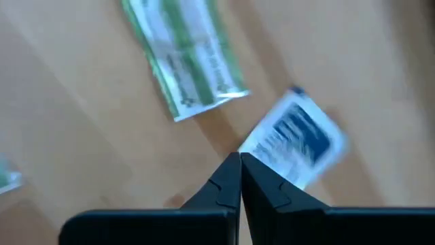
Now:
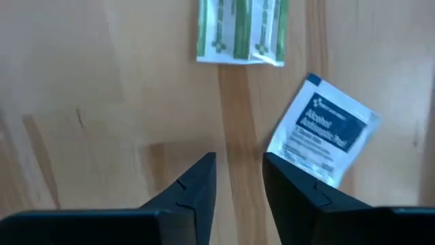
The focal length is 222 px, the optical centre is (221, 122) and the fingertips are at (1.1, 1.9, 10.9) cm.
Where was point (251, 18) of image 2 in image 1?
[203, 69]
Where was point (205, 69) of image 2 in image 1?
[185, 123]
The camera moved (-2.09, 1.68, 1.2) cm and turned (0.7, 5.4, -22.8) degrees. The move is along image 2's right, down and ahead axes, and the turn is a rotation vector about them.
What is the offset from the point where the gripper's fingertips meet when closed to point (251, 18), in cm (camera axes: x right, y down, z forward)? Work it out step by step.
Match in image 1: (203, 69)
Lens distortion: small
With the camera's turn undone = (203, 69) rotated by (-0.7, -5.4, 22.8) degrees = (204, 64)
Parallax in x = 204 - 251 = -47 px
Pixels from centre = 204 - 221 = -17 px
Depth = (focal length * move right - pixels from centre * move ahead) / parallax = (222 * (-2.09) - (-17) * 1.2) / (-47) = (-463.98 - (-20.4)) / (-47) = -443.58 / (-47) = 9.4 cm
Right of the camera = (x - centre x) * depth / focal length = (251 - 221) * 9.4 / 222 = 1.3 cm
Down from the camera = (y - centre y) * depth / focal length = (18 - 122) * 9.4 / 222 = -4.4 cm
From the fingertips = (right, down, depth) - fingertips = (1.3, -4.4, 9.4) - (1.1, 1.9, 10.9) = (0.2, -6.3, -1.5) cm
Between the fingers? no
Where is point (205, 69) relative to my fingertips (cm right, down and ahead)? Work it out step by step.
Match in image 1: (185, 123)
Lens distortion: small
With the camera's turn undone = (185, 123) rotated by (-0.7, -5.4, 22.8) degrees = (166, 107)
Parallax in x = 166 - 205 = -39 px
Pixels from centre = 166 - 221 = -55 px
Depth = (focal length * move right - pixels from centre * move ahead) / parallax = (222 * (-2.09) - (-55) * 1.2) / (-39) = (-463.98 - (-66)) / (-39) = -397.98 / (-39) = 10.2 cm
Right of the camera = (x - centre x) * depth / focal length = (205 - 221) * 10.2 / 222 = -0.7 cm
Down from the camera = (y - centre y) * depth / focal length = (69 - 122) * 10.2 / 222 = -2.4 cm
From the fingertips = (right, down, depth) - fingertips = (-0.7, -2.4, 10.2) - (1.1, 1.9, 10.9) = (-1.8, -4.3, -0.7) cm
Between the fingers? no
